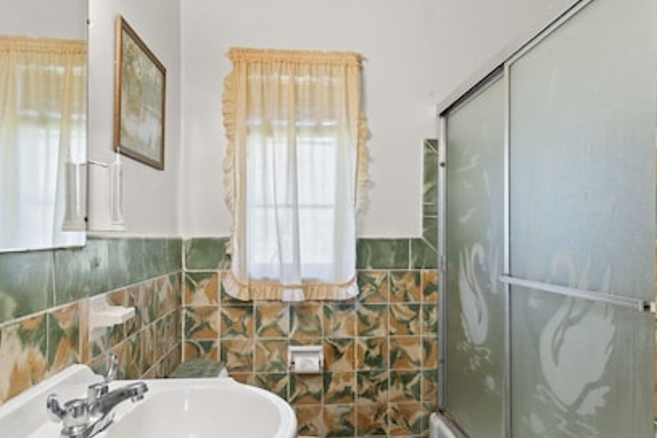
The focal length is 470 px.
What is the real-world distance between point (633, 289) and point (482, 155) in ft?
2.99

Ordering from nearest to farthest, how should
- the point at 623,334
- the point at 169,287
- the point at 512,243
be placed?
1. the point at 623,334
2. the point at 512,243
3. the point at 169,287

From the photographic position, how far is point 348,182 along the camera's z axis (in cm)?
207

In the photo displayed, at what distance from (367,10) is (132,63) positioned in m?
1.15

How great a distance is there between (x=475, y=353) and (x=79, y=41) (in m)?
1.58

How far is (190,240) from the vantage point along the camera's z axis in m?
2.11

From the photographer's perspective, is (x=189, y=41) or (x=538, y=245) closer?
(x=538, y=245)

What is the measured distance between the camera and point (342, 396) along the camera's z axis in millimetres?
2095

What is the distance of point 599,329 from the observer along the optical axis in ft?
3.30

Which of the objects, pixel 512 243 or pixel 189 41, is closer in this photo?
pixel 512 243

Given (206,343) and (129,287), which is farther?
(206,343)

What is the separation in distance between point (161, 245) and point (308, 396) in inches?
36.1

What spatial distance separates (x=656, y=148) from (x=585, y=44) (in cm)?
39

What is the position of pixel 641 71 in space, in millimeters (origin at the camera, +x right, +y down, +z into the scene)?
(603, -282, 898)

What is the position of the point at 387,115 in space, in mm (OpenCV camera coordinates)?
(277, -478, 2206)

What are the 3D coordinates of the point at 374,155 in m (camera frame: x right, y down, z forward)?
(0.22, -0.29, 2.19)

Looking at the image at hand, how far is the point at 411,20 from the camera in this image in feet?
7.37

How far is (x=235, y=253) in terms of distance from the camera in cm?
205

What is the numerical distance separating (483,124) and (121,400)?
1.44m

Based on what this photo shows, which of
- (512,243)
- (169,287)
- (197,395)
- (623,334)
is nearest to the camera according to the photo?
(623,334)

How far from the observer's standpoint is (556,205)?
3.92 feet

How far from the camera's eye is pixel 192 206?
2.13 meters

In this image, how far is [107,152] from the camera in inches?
53.9
